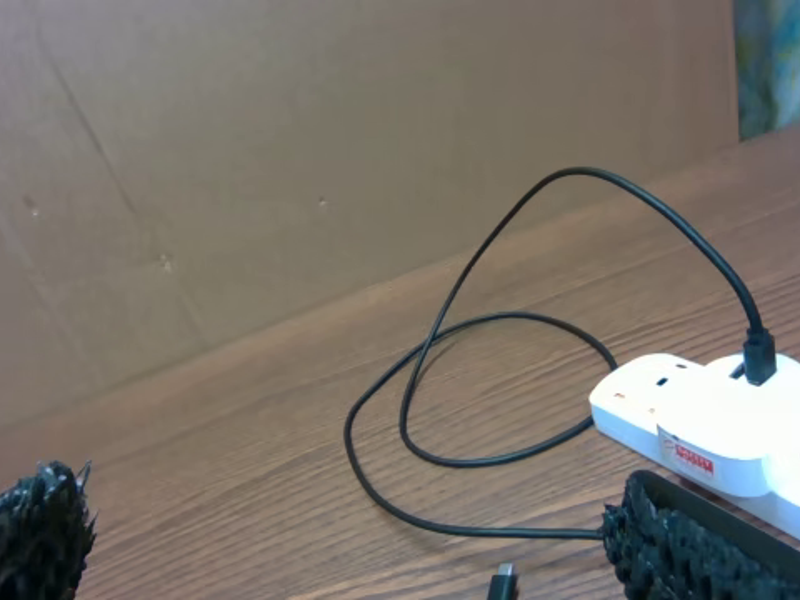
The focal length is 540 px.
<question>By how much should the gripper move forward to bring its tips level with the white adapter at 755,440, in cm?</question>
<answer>Approximately 11.6 cm.</answer>
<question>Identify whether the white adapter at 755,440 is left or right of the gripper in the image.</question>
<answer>Right.</answer>
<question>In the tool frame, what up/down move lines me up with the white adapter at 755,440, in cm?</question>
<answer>Down: 8.2 cm.</answer>
